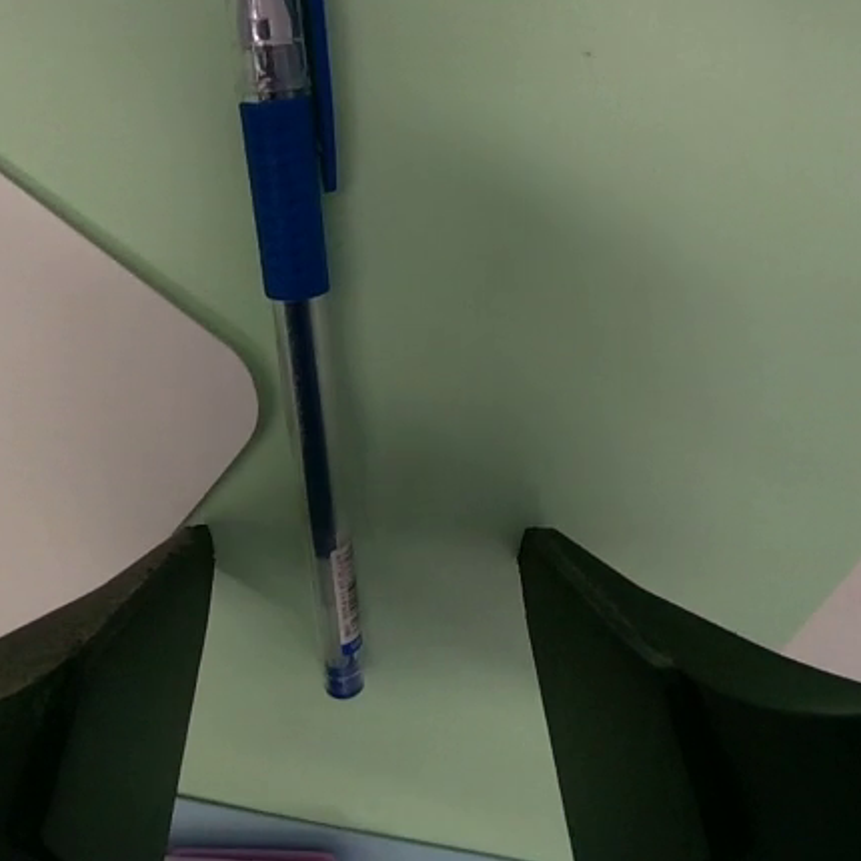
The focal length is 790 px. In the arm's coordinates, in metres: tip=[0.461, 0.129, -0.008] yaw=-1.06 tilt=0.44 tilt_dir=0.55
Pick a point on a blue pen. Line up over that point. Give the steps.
Blue pen: at (287, 105)
Where the gripper would land: (364, 541)
Error right in the image ≈ -0.010 m
Error up in the image ≈ 0.078 m
Image right, in the arm's axes = (cos(yaw), sin(yaw)) = (cos(-1.06), sin(-1.06)) = (0.489, -0.872)
Image up, in the arm's axes = (-sin(yaw), cos(yaw)) = (0.872, 0.489)
Move = error right · image right + error up · image up = -0.010 · (0.489, -0.872) + 0.078 · (0.872, 0.489) = (0.063, 0.047) m
Goal = tip + move = (0.461, 0.129) + (0.063, 0.047) = (0.524, 0.176) m
Length of the move = √(0.063² + 0.047²) = 0.079 m
Lined up before the move (within 0.02 m)? 0.079 ≥ 0.02, so no
